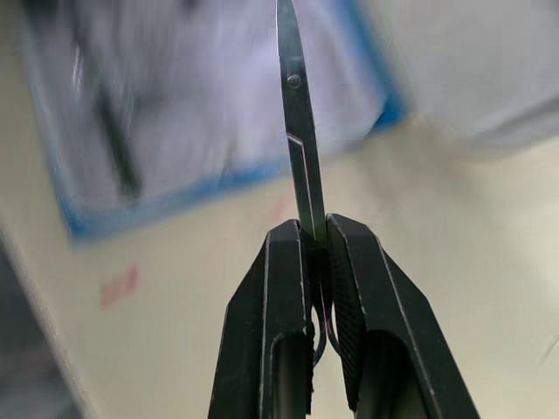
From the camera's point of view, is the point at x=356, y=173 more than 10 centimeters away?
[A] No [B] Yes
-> [B] Yes
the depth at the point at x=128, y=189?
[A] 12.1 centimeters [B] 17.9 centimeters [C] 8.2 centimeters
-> [B] 17.9 centimeters
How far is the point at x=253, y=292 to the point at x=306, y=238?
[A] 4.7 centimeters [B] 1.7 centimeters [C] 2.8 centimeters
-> [C] 2.8 centimeters
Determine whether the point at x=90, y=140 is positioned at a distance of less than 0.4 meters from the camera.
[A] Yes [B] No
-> [A] Yes
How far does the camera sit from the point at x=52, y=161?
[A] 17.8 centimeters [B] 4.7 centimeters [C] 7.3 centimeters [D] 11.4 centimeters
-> [A] 17.8 centimeters
